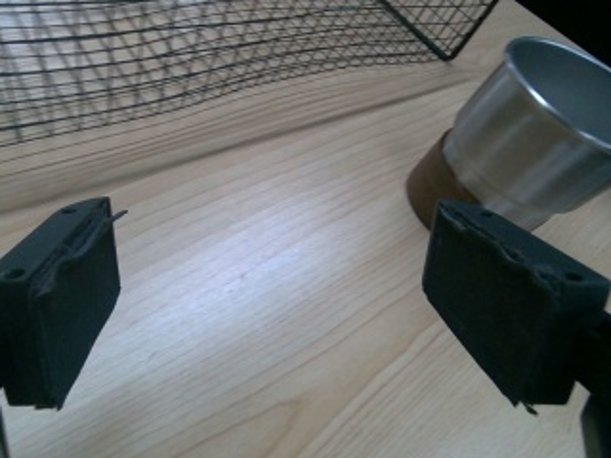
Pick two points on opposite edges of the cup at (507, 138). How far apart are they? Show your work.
Physical size: about 6.6 cm
Endpoints: (464, 106), (588, 199)
Size in the image = sqrt((588 - 464)^2 + (199 - 106)^2) = 155 px
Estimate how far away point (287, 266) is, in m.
0.190
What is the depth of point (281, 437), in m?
0.149
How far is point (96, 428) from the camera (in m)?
0.136
